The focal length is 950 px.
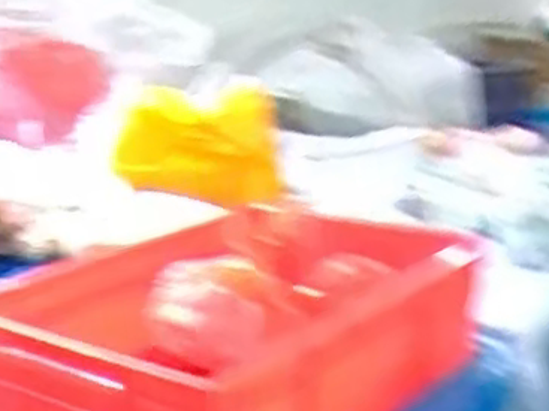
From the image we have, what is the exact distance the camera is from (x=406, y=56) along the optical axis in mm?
1928

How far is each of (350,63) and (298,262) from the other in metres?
1.190

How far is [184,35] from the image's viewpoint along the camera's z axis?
1.355 metres

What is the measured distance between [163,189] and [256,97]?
16.0 cm

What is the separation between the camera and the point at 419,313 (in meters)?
0.690

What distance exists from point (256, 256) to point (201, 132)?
1.447 ft

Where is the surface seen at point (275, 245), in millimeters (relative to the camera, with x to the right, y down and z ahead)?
(1, 31, 740)

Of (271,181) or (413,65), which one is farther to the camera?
(413,65)

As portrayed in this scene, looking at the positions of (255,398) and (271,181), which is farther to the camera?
(271,181)

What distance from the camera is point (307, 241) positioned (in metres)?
0.751

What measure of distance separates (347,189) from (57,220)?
0.371 meters

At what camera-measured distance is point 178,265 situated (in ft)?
2.551

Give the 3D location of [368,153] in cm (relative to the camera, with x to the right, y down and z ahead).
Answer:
(11.8, -6.5, 123.2)

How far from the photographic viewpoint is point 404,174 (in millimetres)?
1209

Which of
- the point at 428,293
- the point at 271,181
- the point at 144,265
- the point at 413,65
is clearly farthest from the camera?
the point at 413,65

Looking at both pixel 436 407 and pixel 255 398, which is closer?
pixel 255 398

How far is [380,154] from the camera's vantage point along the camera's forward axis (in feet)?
4.023

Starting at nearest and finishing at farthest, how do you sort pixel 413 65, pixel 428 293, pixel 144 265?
pixel 428 293 → pixel 144 265 → pixel 413 65

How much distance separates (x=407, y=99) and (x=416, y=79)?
1.61 inches

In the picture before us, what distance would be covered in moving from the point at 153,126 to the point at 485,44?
181.8 cm

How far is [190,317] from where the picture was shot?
28.48 inches

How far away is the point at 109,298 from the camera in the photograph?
0.738m

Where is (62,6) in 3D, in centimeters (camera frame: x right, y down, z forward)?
(-27.3, -25.6, 122.5)
